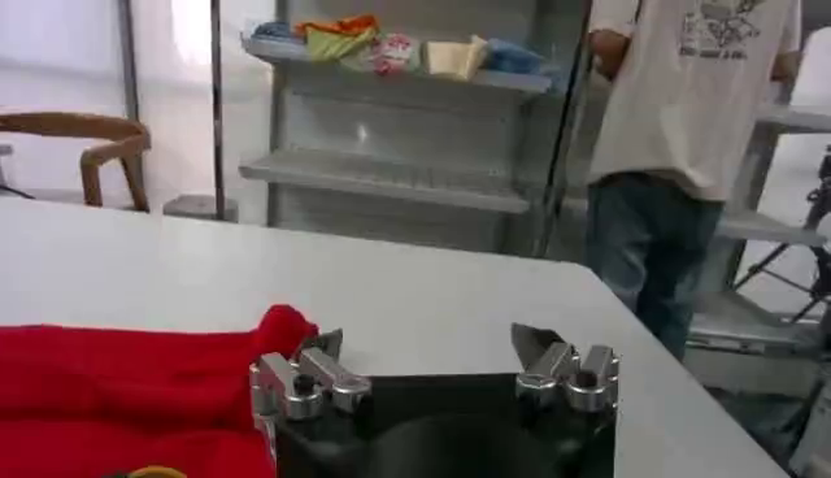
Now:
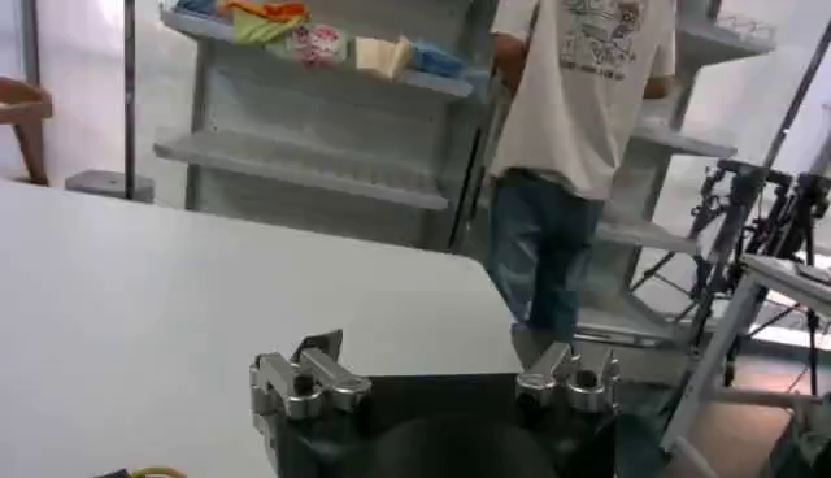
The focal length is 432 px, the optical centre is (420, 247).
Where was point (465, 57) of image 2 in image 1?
[542, 51]
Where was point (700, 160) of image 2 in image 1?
[817, 137]
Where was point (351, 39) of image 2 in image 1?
[423, 45]
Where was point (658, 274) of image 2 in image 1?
[768, 269]
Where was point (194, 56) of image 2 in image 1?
[270, 79]
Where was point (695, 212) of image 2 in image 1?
[812, 197]
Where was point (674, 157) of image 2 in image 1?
[783, 136]
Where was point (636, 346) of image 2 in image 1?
[747, 352]
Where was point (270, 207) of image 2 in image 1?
[346, 219]
